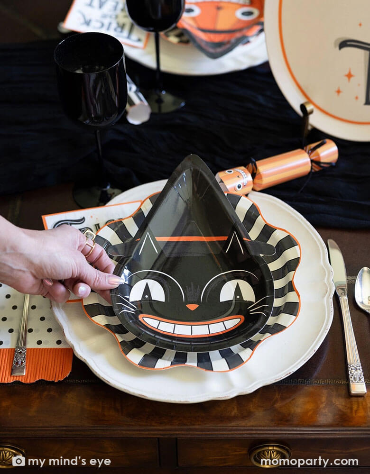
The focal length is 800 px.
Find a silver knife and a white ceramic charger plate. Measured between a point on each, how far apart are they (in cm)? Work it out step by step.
Silver knife: at (347, 323), depth ≈ 89.5 cm
White ceramic charger plate: at (265, 355), depth ≈ 84.0 cm
Difference in the image plane ≈ 10.2 cm
Depth difference = 89.5 - 84.0 = 5.5 cm
Straight-line distance = sqrt(difference in the image plane^2 + depth difference^2) = sqrt(10.2^2 + 5.5^2) = 11.6 cm
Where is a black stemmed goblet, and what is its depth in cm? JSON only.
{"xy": [92, 95], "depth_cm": 89.2}
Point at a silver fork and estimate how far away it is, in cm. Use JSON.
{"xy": [22, 343], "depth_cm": 88.0}
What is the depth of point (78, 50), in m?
0.939
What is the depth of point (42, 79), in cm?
119.5
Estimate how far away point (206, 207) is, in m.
0.938
